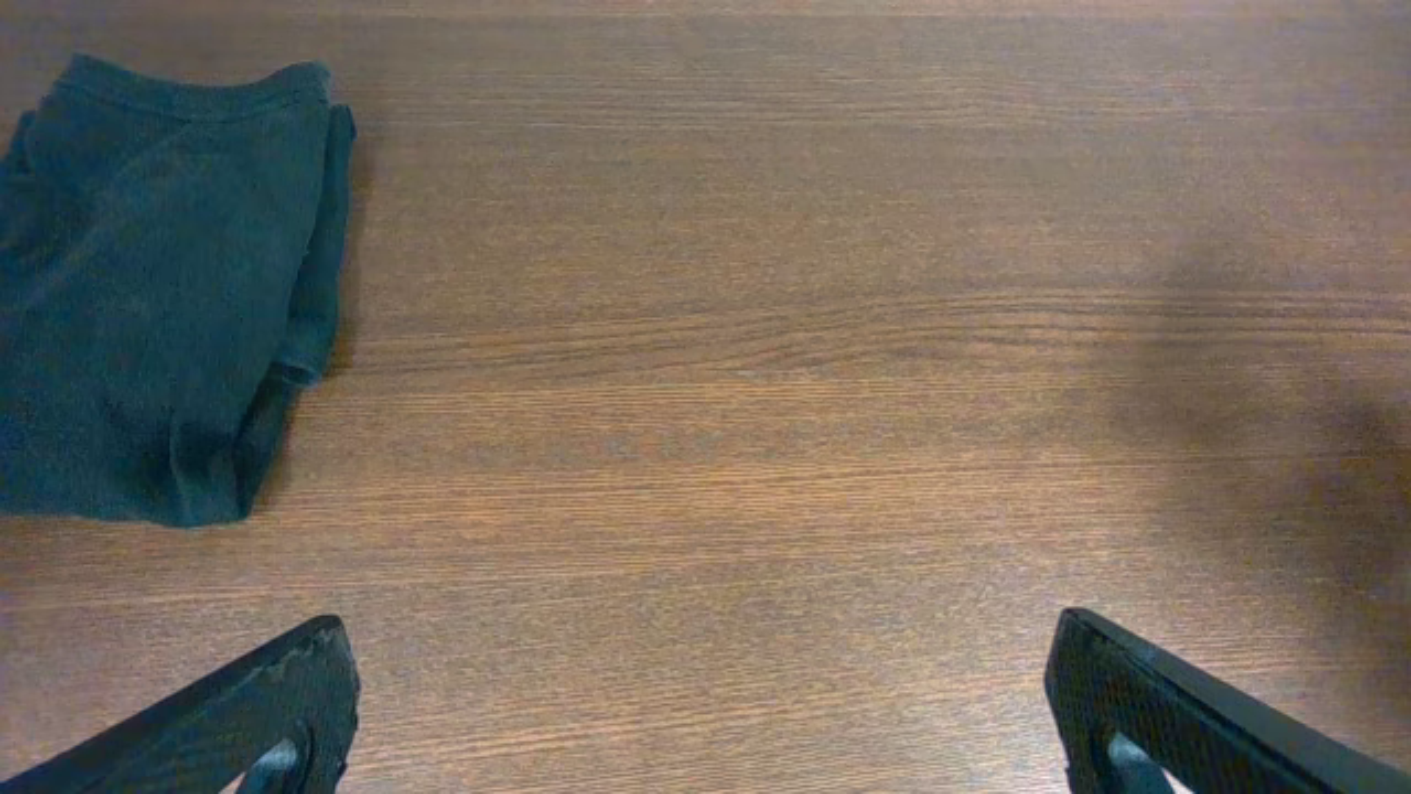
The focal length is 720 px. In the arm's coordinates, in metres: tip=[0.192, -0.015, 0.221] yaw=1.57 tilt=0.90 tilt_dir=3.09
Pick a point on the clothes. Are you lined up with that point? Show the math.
Clothes: at (164, 309)
Where the gripper would land, going straight down: (668, 711)
Error right in the picture ≈ -0.234 m
Error up in the picture ≈ 0.163 m
Picture right, in the arm's axes = (cos(yaw), sin(yaw)) = (cos(1.57), sin(1.57)) = (0.001, 1.000)
Picture up, in the arm's axes = (-sin(yaw), cos(yaw)) = (-1.000, 0.001)
Move = error right × picture right + error up × picture up = -0.234 × (0.001, 1.000) + 0.163 × (-1.000, 0.001) = (-0.163, -0.234) m
New position = tip + move = (0.192, -0.015) + (-0.163, -0.234) = (0.029, -0.249) m
Distance to move = √((-0.163)² + (-0.234)²) = 0.285 m
Lined up (within 0.02 m)? 0.285 ≥ 0.02, so no
